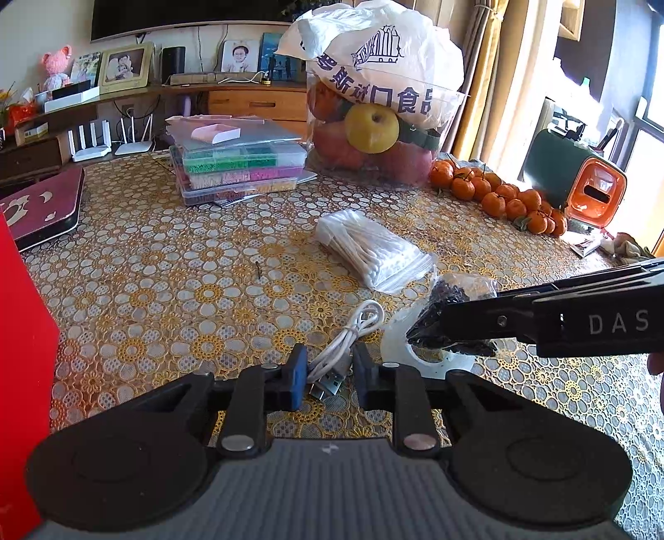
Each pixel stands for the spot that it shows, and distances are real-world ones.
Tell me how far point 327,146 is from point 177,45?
1567mm

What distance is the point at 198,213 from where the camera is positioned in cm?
28.1

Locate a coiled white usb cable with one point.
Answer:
(346, 347)

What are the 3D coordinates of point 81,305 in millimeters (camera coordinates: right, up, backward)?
(-178, -21, -171)

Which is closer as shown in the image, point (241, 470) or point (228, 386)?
point (241, 470)

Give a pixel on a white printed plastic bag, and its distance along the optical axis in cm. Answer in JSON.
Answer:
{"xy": [382, 54], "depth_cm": 26.2}

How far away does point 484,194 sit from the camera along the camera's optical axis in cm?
40.6

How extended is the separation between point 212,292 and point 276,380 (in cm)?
12.6

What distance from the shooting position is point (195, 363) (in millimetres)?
160

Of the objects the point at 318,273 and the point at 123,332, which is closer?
the point at 123,332

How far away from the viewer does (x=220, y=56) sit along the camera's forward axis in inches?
50.98

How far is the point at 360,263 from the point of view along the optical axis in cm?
22.6

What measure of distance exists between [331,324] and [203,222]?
15.9cm

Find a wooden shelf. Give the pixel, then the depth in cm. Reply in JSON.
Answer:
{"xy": [233, 89], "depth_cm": 117.1}

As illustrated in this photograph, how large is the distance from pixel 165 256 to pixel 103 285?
58mm

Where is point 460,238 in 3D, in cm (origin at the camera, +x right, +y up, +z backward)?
(14.4, 4.2, -31.7)

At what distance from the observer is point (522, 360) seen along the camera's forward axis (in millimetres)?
193

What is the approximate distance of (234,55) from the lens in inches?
51.45

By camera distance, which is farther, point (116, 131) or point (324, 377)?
point (116, 131)

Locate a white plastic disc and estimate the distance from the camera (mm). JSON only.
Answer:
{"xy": [419, 357], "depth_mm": 156}

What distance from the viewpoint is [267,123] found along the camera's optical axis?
38.3cm
